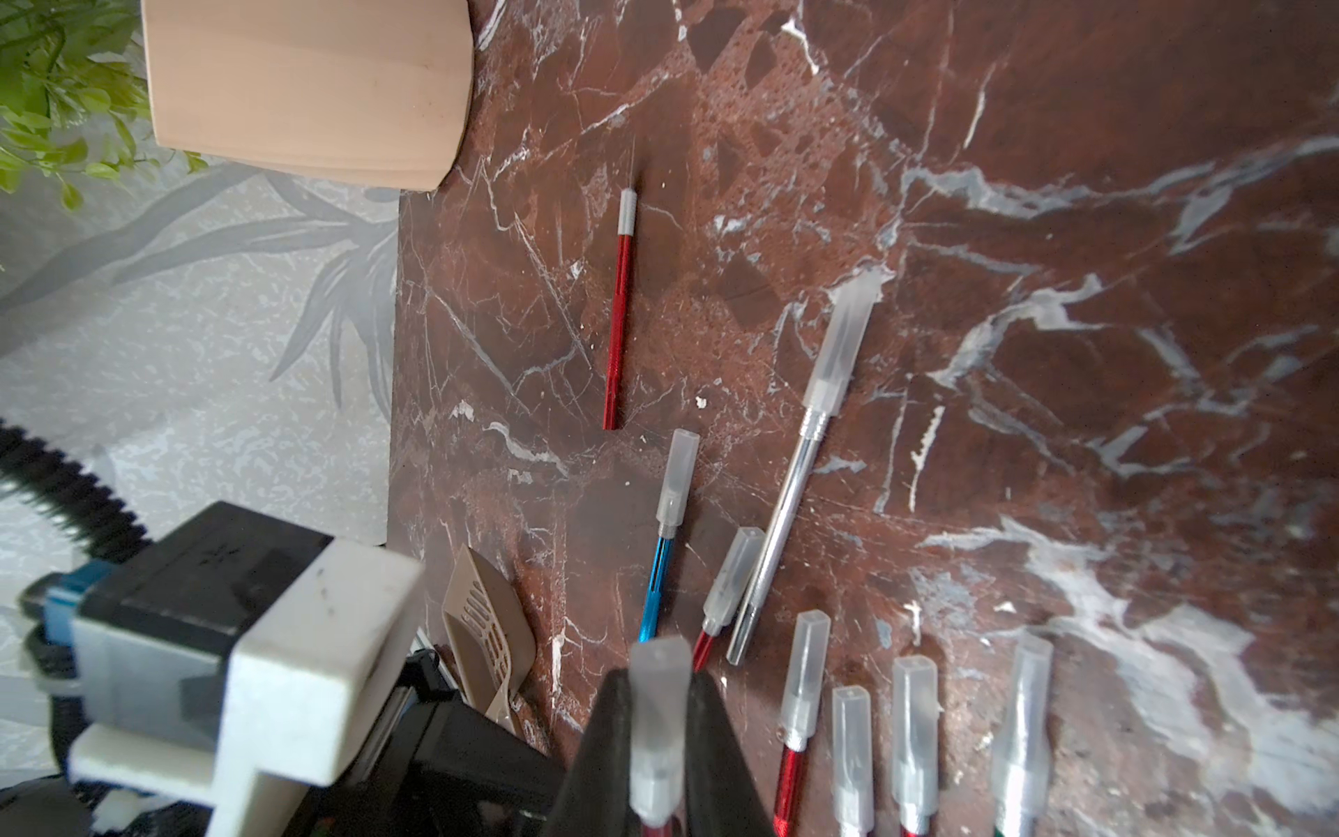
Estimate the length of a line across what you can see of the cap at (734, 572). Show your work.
Actual size ~ 5.0 cm
Opposite edges: (709, 634), (753, 527)
Apparent size = sqrt((753 - 709)**2 + (634 - 527)**2) = 116 px
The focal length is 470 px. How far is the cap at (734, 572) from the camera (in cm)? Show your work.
Distance from the camera = focal length * actual size / apparent size = 470 * 5.0 / 116 = 20.3 cm
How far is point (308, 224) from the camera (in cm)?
53.2
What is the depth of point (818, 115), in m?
0.169
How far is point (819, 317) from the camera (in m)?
0.171
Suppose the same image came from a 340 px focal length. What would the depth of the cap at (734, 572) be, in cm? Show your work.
Distance from the camera = focal length * actual size / apparent size = 340 * 5.0 / 116 = 14.7 cm
